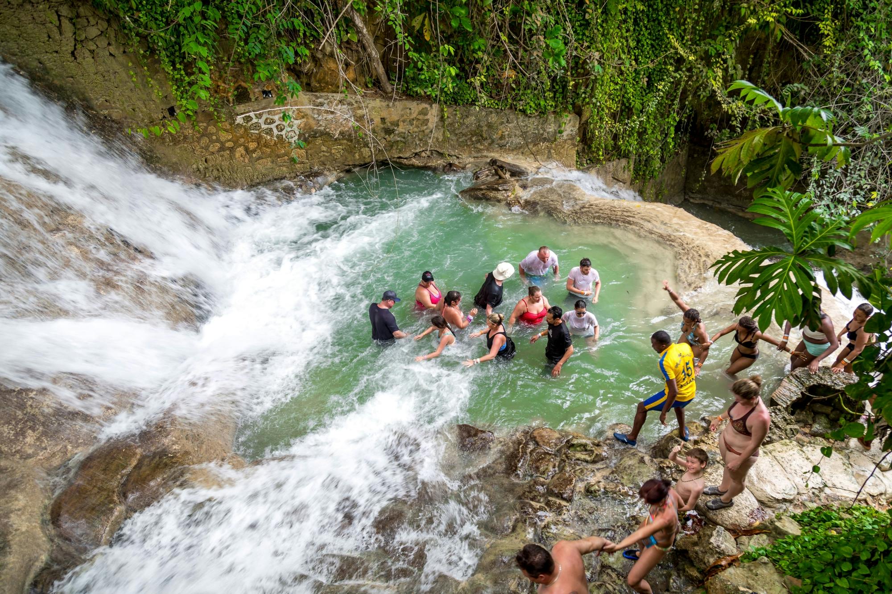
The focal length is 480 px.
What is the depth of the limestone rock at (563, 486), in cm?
453.5
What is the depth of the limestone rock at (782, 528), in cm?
360.5
